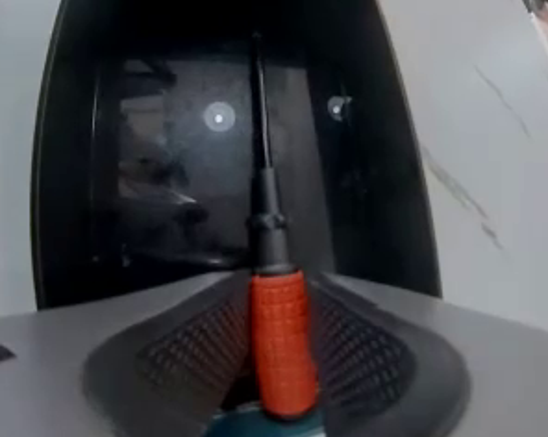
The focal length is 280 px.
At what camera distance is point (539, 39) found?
0.24 metres

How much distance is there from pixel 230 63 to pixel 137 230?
0.326 ft

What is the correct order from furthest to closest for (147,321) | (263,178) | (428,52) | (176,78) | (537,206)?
(537,206) > (428,52) > (176,78) > (263,178) > (147,321)

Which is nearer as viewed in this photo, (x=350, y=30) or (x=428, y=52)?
(x=350, y=30)

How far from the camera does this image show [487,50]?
197 millimetres

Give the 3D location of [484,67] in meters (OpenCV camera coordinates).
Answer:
(0.198, -0.127, 0.192)

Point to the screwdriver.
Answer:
(284,324)

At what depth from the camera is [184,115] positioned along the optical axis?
13.1 centimetres

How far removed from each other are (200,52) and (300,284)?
127 mm

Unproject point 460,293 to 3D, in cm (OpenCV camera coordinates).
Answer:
(12.1, 5.6, 17.1)

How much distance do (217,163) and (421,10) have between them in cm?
22.0

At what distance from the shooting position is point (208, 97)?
0.438 ft

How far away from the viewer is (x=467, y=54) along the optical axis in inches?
7.37

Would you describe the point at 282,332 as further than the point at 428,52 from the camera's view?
No

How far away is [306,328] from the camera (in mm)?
114

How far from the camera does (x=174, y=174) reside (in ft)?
0.43

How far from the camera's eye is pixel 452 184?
0.17m

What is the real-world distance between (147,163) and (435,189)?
17.3 cm

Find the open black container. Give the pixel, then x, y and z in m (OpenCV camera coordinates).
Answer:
[152, 143], at (-0.060, -0.034, 0.128)
